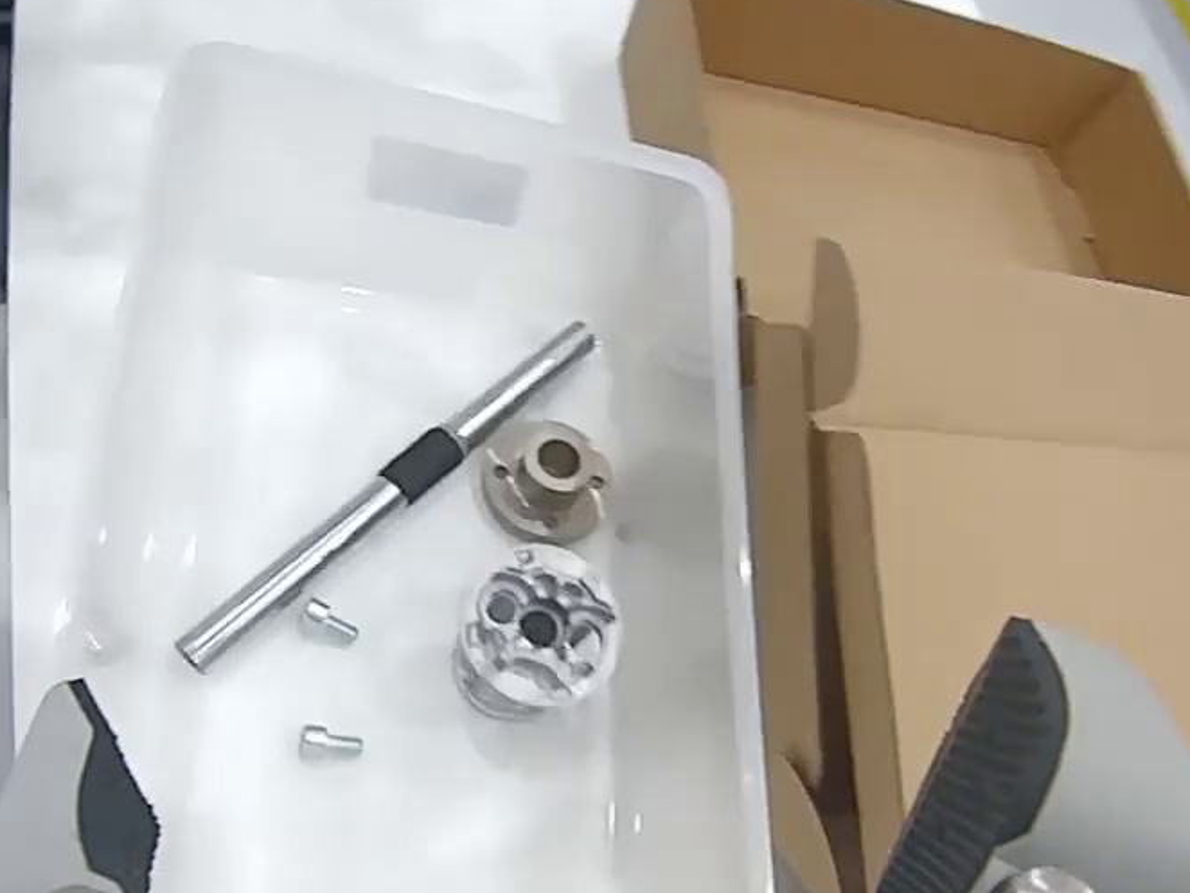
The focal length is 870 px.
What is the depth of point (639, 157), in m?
0.326
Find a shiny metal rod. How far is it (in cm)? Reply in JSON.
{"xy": [435, 450], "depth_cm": 34.4}
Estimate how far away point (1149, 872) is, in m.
0.077
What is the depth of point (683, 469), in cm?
31.8
